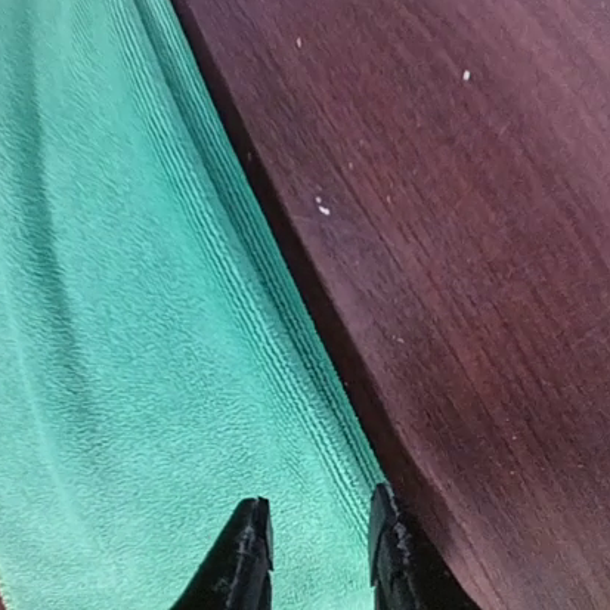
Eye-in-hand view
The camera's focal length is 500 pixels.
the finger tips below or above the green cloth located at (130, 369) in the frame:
below
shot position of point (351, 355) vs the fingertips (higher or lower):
higher
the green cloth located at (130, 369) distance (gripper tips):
3.3 inches
